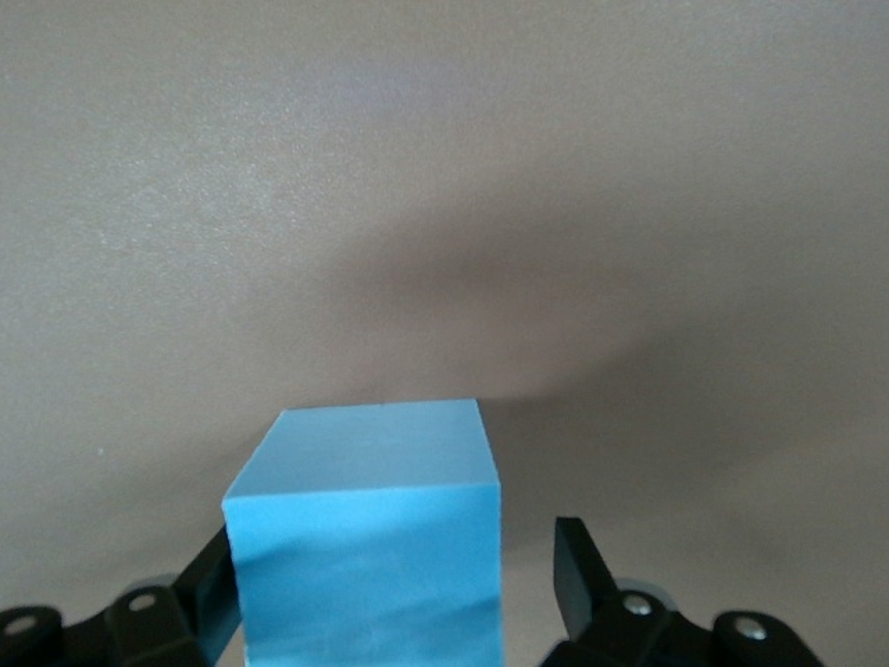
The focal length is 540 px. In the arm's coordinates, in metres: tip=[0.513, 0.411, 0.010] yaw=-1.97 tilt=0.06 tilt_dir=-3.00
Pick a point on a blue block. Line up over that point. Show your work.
Blue block: at (363, 507)
Going straight down, the gripper lands at: (412, 531)
Offset right in the picture ≈ -0.009 m
Offset up in the picture ≈ 0.030 m
Picture right, in the arm's axes = (cos(yaw), sin(yaw)) = (cos(-1.97), sin(-1.97)) = (-0.389, -0.921)
Picture up, in the arm's axes = (-sin(yaw), cos(yaw)) = (0.921, -0.389)
Move = offset right × picture right + offset up × picture up = -0.009 × (-0.389, -0.921) + 0.030 × (0.921, -0.389) = (0.031, -0.003) m
Target = tip + move = (0.513, 0.411) + (0.031, -0.003) = (0.544, 0.408) m
Distance to move = √(0.031² + (-0.003)²) = 0.031 m
Lined up before moving (within 0.02 m)? 0.031 ≥ 0.02, so no
